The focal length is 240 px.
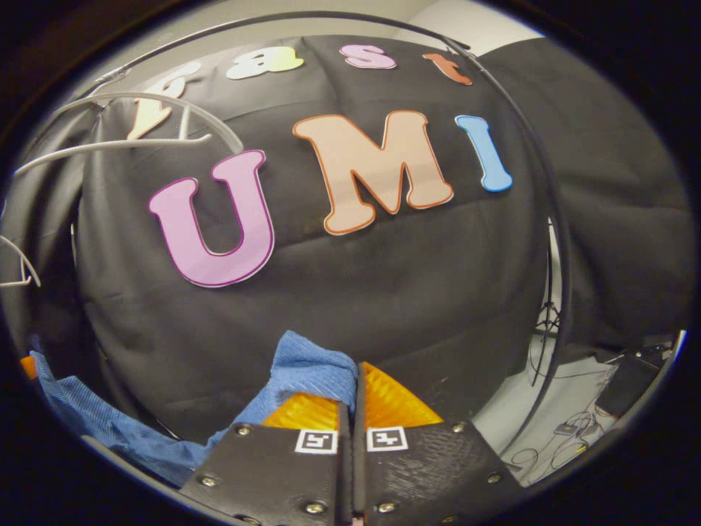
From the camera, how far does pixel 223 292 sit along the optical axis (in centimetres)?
42.8

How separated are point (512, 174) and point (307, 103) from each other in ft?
2.232

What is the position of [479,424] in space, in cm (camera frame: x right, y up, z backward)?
(62.3, -87.1, -72.8)

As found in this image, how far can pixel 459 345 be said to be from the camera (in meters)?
0.547

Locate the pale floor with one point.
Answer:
(529, 435)

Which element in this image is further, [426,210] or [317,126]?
[426,210]

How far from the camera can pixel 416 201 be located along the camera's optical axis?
1.664ft

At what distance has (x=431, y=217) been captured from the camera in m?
0.521

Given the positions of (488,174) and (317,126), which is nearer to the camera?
(317,126)

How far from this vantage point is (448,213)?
53.3 cm

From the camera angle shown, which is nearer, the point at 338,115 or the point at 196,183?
the point at 196,183

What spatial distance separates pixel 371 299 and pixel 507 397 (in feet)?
3.582

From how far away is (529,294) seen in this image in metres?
0.657

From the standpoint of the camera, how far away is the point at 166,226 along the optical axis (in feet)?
1.273

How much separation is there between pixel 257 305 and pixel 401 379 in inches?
15.41

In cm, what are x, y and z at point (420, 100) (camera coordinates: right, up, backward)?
(20.6, 54.7, -50.7)

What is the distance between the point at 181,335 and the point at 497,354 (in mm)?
938

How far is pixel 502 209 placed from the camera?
585 millimetres
